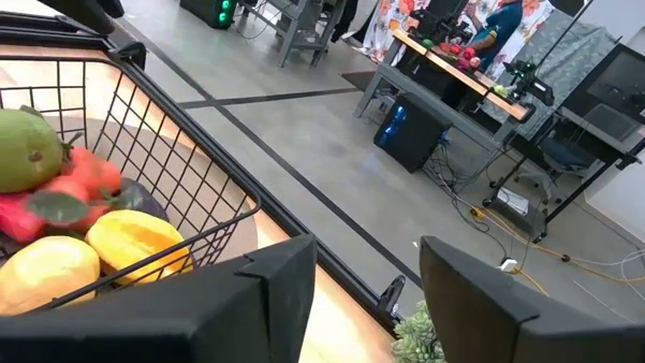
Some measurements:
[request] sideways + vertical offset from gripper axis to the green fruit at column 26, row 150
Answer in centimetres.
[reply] The gripper should go 30.5 centimetres left and 2.1 centimetres down.
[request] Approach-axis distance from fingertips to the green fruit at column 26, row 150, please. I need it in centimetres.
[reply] 21.6 centimetres ahead.
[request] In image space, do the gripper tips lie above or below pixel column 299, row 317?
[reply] In the picture, the gripper tips are above pixel column 299, row 317.
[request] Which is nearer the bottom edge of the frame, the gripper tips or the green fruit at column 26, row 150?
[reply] The gripper tips are nearer the bottom of the frame than the green fruit at column 26, row 150.
